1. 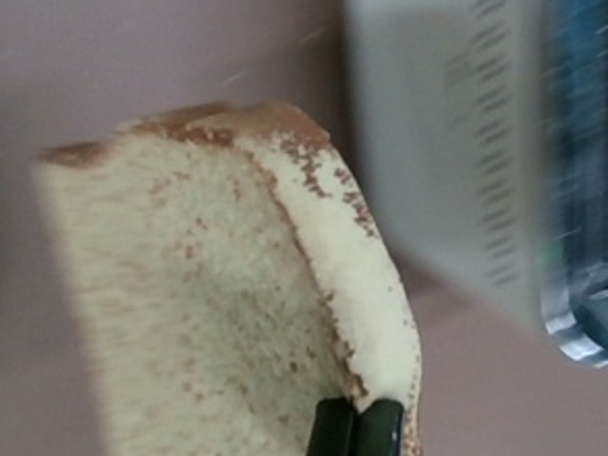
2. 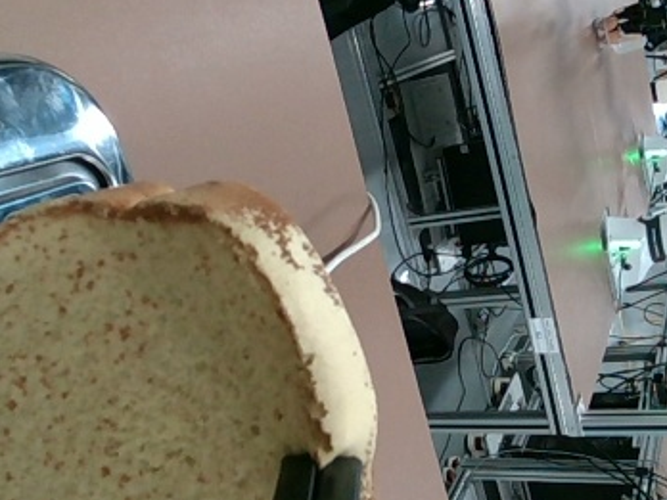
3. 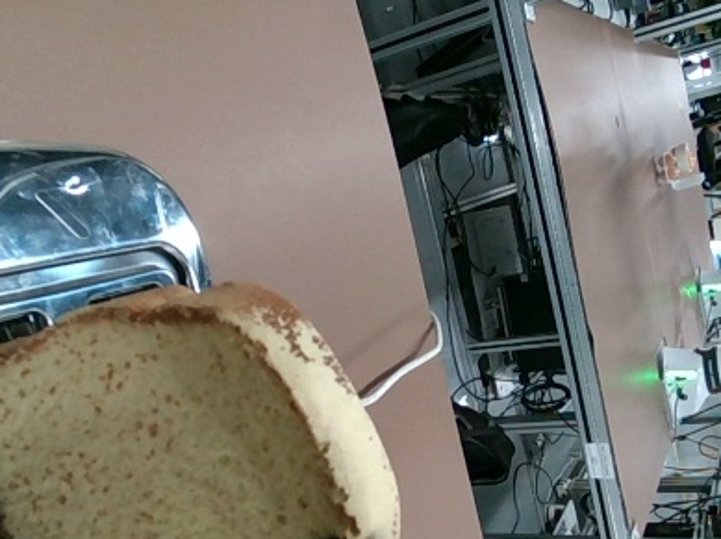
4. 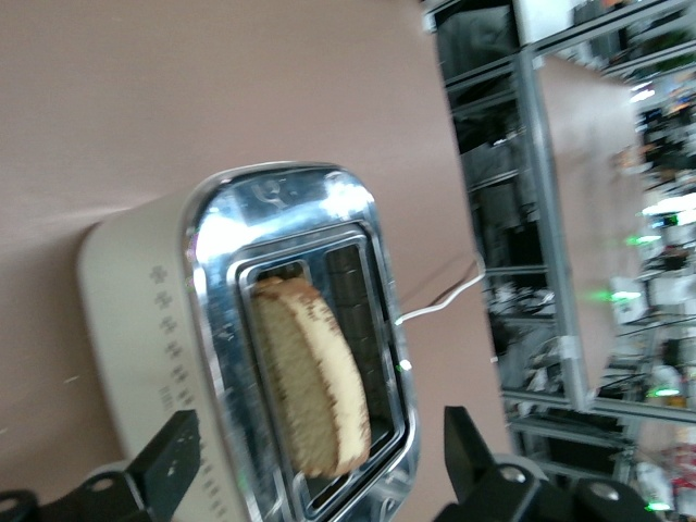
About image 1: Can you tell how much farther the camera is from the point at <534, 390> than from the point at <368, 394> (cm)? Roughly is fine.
43 cm.
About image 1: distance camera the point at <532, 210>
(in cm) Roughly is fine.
31 cm.
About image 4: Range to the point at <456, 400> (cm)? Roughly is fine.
72 cm.
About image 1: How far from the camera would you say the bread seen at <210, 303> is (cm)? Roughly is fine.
18 cm.
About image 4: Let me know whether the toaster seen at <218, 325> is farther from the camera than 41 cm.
No.
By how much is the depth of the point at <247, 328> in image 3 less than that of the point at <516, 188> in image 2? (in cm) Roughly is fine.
124 cm.
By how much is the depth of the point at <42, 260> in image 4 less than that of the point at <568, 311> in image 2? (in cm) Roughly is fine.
125 cm.
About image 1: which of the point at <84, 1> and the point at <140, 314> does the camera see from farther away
The point at <84, 1>.
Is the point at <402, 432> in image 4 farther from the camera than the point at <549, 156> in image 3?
No.
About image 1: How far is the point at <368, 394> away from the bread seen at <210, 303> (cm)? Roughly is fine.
4 cm.
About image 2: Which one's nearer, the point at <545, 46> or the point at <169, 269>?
The point at <169, 269>.
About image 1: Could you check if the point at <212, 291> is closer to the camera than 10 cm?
No.
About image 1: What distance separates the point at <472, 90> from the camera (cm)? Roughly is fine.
33 cm.
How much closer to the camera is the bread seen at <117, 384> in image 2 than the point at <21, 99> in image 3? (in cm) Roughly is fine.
27 cm.
